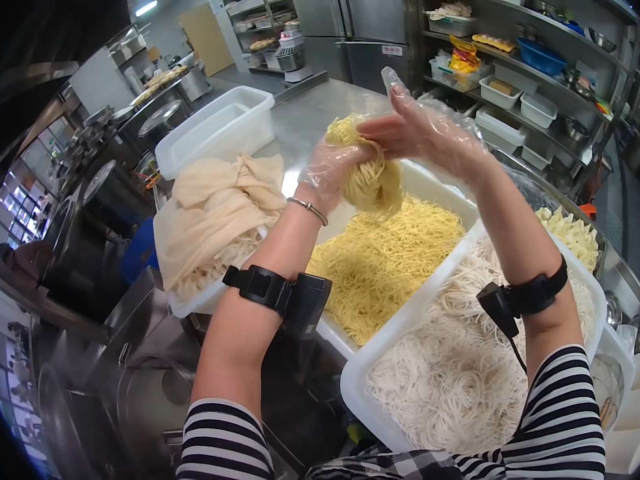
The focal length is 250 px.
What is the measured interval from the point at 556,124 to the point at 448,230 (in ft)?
5.588

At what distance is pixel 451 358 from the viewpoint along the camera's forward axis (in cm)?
37.7

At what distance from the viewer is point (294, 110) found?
1.101 meters

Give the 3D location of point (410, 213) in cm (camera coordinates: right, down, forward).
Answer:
(22.0, -6.5, 57.1)

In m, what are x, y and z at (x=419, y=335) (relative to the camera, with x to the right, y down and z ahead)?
(0.193, 0.188, 0.429)

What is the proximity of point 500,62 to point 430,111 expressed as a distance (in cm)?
186.3

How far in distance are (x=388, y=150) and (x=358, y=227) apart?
1.160ft

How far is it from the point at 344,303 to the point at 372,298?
0.196 feet

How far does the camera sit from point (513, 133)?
121.9 cm

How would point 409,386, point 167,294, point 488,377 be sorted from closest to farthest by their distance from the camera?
point 488,377 → point 409,386 → point 167,294

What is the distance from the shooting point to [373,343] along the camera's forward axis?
37.5 cm

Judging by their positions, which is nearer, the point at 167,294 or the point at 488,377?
the point at 488,377

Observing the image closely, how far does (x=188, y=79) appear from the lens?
3614mm

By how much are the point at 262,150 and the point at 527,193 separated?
3.475ft

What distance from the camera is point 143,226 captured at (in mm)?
1800

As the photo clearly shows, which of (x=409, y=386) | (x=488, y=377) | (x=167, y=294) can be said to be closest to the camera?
(x=488, y=377)

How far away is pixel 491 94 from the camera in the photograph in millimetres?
1136

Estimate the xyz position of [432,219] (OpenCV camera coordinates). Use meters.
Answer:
(0.267, -0.049, 0.540)

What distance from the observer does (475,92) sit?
1.320m

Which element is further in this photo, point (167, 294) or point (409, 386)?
point (167, 294)

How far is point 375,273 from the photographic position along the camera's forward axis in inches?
20.63

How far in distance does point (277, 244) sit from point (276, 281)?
41 millimetres
